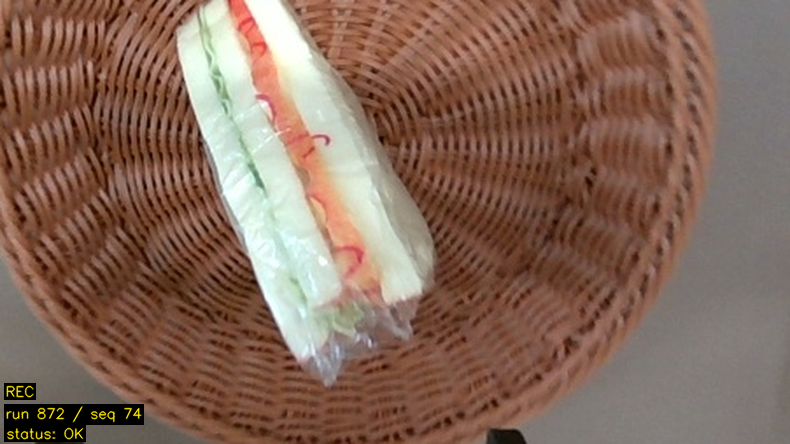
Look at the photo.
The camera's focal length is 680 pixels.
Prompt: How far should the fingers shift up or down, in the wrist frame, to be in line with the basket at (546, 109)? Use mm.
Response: To line the gripper up with the basket at (546, 109) in its own frame, it must move 78 mm up.

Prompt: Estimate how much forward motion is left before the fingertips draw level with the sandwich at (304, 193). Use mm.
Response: The sandwich at (304, 193) lies ahead of the gripper tips, along the gripper axis, by 70 mm.

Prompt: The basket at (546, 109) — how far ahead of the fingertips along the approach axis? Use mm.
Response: Ignoring sideways offset, the basket at (546, 109) is ahead of the fingertips along the gripper's pointing direction by 151 mm.

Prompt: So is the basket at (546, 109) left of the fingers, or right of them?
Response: To grasp the basket at (546, 109), the jaws have to slide right.

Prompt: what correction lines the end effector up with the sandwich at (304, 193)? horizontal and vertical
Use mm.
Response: Lining up the fingers on the sandwich at (304, 193) means moving them 0 mm right and 51 mm up.

